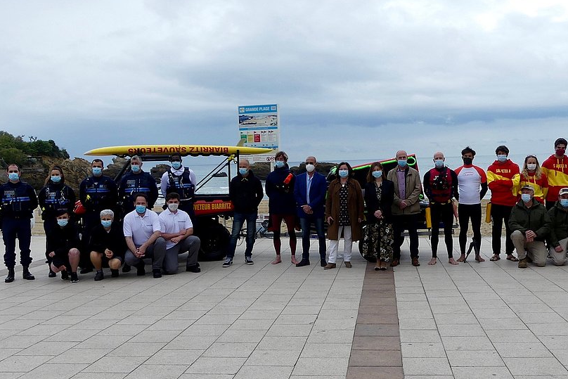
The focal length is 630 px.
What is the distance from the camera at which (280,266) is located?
36.6 ft

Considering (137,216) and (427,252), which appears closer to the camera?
(137,216)

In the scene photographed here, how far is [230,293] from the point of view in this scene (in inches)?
342

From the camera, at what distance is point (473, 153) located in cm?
1082

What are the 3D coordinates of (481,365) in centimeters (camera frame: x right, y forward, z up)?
(159, 504, -142)

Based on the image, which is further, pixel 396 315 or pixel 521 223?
pixel 521 223

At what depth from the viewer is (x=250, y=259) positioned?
1145cm

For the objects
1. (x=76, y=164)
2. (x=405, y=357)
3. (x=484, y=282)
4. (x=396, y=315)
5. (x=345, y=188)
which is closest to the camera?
(x=405, y=357)

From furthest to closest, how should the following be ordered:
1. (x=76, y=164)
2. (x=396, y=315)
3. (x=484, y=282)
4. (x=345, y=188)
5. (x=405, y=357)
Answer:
(x=76, y=164) > (x=345, y=188) > (x=484, y=282) > (x=396, y=315) > (x=405, y=357)

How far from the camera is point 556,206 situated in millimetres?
10266

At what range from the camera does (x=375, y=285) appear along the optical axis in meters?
8.98

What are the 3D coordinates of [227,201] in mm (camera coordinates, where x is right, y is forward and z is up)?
(-1039, 11801, -221)

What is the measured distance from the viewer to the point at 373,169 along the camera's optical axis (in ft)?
34.8

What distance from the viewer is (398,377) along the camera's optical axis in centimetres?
482

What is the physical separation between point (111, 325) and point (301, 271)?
414 cm

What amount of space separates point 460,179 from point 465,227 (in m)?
0.86

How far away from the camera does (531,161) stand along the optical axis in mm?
10682

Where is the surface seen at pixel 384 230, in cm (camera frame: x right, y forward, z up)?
(168, 1055, -68)

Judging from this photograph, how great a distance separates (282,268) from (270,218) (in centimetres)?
96

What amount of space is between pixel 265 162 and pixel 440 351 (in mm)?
8683

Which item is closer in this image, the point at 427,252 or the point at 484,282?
the point at 484,282

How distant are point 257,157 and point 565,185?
5.89 metres

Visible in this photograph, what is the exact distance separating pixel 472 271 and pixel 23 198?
7.22 m
